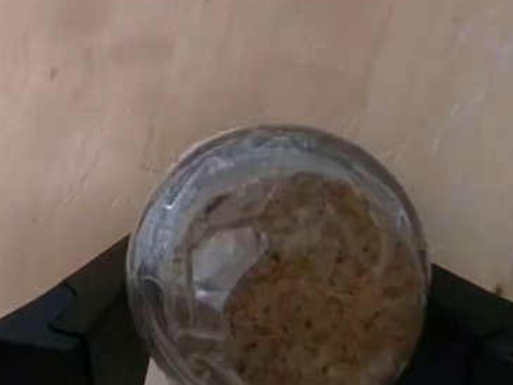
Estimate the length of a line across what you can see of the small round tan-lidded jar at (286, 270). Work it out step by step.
Actual span: about 4.5 cm
Endpoints: (129, 293), (425, 250)
Span in pixels = sqrt((425 - 129)^2 + (293 - 250)^2) = 299 px
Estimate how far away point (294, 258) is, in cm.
6.2
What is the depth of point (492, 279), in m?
0.108
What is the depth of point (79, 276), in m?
0.076
